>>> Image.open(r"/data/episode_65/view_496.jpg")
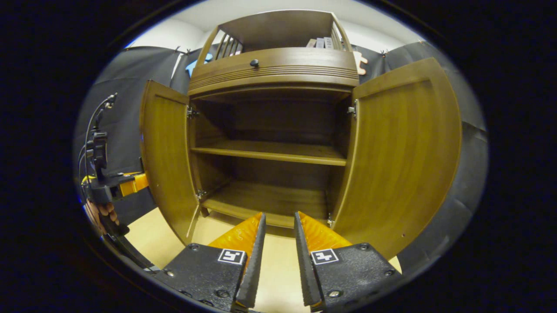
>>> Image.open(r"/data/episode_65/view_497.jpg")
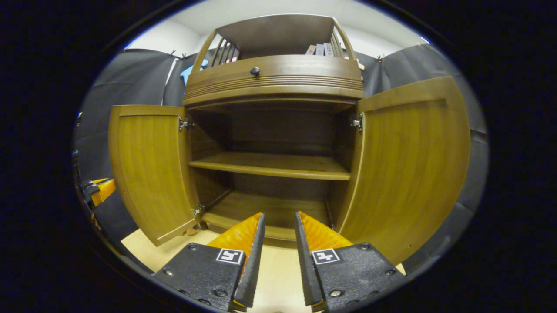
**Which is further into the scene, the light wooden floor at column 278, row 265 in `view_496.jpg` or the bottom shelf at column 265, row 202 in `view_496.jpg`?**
bottom shelf

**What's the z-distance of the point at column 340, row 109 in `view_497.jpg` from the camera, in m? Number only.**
0.410

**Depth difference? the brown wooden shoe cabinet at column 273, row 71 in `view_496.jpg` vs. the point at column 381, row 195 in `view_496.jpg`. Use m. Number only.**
0.122

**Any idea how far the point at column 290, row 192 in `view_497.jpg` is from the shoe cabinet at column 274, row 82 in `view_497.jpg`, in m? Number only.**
0.595

